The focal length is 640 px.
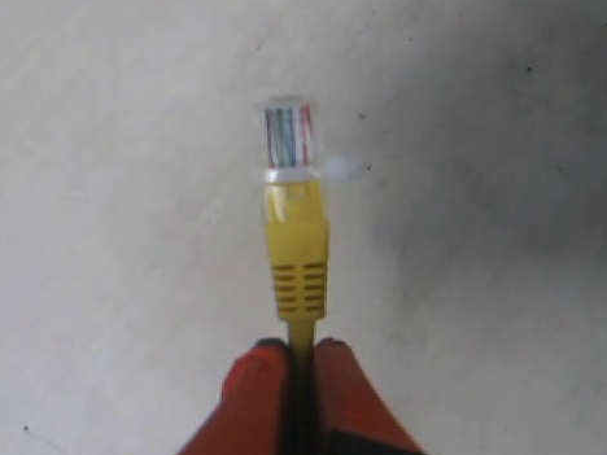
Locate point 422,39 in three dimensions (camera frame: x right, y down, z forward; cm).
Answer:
(3.3, -5.2, 17.7)

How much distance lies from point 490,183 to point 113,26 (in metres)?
0.112

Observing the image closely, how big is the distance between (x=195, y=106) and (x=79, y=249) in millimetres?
50

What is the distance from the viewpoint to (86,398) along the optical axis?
17.3 centimetres

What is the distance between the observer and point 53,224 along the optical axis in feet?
0.569

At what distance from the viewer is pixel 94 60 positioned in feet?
0.574

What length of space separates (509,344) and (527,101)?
0.219ft

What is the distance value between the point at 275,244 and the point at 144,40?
0.095m

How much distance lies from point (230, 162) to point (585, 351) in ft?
0.360

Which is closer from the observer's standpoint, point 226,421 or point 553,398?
point 226,421

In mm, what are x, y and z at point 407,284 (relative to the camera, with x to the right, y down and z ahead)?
(29, 16, 175)

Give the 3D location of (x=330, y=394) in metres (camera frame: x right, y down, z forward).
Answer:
(0.004, 0.024, 0.094)

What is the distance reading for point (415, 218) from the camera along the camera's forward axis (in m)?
0.176

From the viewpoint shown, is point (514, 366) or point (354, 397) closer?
point (354, 397)

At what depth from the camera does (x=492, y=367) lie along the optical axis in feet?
0.575

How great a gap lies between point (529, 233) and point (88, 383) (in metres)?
0.126

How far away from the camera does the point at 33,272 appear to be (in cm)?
17.3

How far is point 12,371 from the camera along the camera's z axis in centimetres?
17.2

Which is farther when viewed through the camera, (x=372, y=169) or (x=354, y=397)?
(x=372, y=169)

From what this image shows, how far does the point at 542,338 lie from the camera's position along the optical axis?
0.176m

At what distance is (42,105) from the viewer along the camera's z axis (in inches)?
6.86
